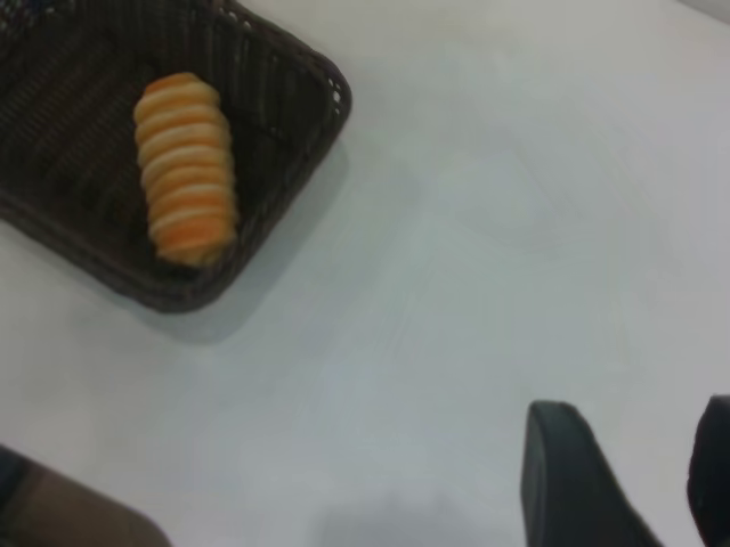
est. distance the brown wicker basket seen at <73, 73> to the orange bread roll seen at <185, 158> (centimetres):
15.8
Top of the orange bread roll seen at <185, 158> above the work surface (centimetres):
7.3
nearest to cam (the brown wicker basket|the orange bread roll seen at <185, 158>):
orange bread roll
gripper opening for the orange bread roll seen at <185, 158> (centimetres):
5.9
